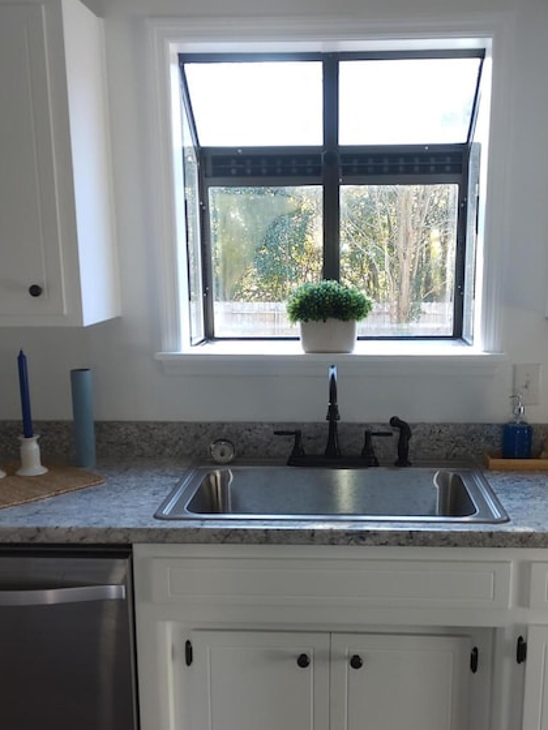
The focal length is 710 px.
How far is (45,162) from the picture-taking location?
73.1 inches

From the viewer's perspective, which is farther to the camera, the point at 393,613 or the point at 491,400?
the point at 491,400

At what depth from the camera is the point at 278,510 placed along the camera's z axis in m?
2.09

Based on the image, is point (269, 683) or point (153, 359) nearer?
point (269, 683)

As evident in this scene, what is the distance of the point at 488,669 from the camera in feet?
5.35

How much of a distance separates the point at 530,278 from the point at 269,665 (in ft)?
4.29

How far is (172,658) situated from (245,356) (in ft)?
2.91

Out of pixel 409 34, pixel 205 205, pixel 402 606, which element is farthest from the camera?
pixel 205 205

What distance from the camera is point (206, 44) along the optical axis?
83.2 inches

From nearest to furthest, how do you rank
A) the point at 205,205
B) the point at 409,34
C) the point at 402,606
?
the point at 402,606 < the point at 409,34 < the point at 205,205

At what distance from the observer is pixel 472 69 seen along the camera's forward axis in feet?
7.28

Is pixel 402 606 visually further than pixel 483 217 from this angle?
No

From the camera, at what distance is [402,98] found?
7.42ft

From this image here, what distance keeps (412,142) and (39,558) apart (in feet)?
5.39

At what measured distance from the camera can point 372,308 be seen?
224 centimetres

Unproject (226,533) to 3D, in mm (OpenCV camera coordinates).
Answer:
(-109, 389, 1611)

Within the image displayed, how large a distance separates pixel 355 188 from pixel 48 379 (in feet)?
3.75

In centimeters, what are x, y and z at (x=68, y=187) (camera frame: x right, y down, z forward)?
(-52, -45, 186)

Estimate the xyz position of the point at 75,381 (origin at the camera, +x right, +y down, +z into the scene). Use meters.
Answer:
(-0.57, 0.05, 2.07)

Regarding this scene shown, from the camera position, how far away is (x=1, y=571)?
1.66 meters

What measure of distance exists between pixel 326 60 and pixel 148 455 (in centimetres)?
134

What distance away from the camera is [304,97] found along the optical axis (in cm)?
229

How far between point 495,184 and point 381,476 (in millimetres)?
899
